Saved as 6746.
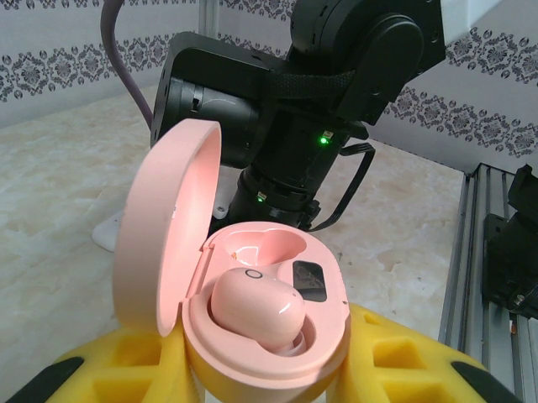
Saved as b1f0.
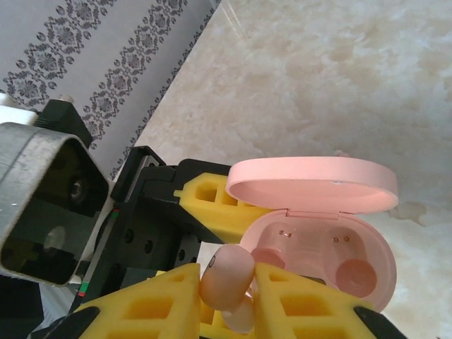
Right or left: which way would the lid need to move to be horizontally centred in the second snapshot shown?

left

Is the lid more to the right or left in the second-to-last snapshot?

left

